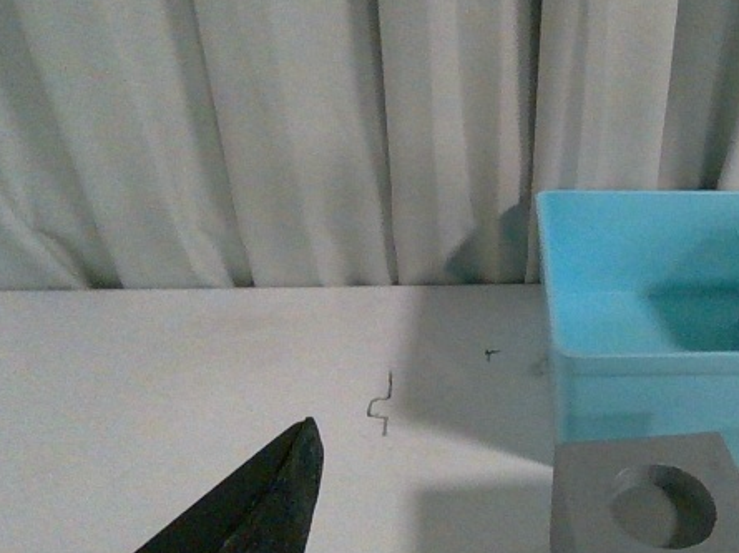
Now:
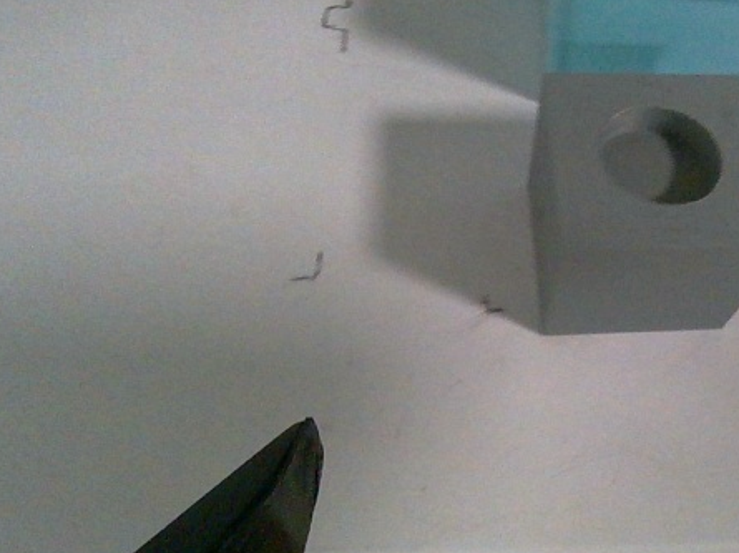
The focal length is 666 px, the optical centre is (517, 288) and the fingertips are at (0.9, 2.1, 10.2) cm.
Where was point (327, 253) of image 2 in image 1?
out of view
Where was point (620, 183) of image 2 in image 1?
[630, 534]
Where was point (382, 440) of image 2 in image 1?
out of view
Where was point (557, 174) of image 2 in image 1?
[574, 530]
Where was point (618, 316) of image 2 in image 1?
out of view
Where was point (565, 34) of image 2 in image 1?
[570, 410]
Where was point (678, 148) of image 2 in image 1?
[677, 498]
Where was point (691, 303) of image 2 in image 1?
out of view
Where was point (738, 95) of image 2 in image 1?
[720, 448]
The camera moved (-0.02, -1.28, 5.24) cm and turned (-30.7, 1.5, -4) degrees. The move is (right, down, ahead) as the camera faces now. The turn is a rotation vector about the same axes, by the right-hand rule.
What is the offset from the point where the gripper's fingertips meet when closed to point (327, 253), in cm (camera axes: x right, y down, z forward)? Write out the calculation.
In image 1: out of view, so can't triangulate
Depth ≈ 33.0 cm
Right of the camera = (x - centre x) · depth / focal length = (327 - 517) · 33.0 / 666 = -9.4 cm
Down from the camera = (y - centre y) · depth / focal length = (253 - 288) · 33.0 / 666 = -1.7 cm
From the fingertips = (right, down, depth) - fingertips = (-9.4, -1.7, 33.0) - (0.9, 2.1, 10.2) = (-10.3, -3.8, 22.8) cm
Between the fingers? no
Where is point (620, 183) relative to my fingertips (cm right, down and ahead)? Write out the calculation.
In image 1: (630, 534)
Lens distortion: small
Without the rotation = (630, 534) rotated by (30.7, -1.5, 4) degrees = (603, 172)
Shift in x = 603 - 620 = -17 px
Pixels from centre = 603 - 517 = 86 px
Depth = (focal length · move right - pixels from centre · move ahead) / shift = (666 · (-0.02) - 86 · 5.24) / (-17) = (-13.32 - 450.64) / (-17) = -463.96 / (-17) = 27.3 cm
Right of the camera = (x - centre x) · depth / focal length = (620 - 517) · 27.3 / 666 = 4.2 cm
Down from the camera = (y - centre y) · depth / focal length = (183 - 288) · 27.3 / 666 = -4.3 cm
From the fingertips = (right, down, depth) - fingertips = (4.2, -4.3, 27.3) - (0.9, 2.1, 10.2) = (3.3, -6.4, 17.1) cm
Between the fingers? no
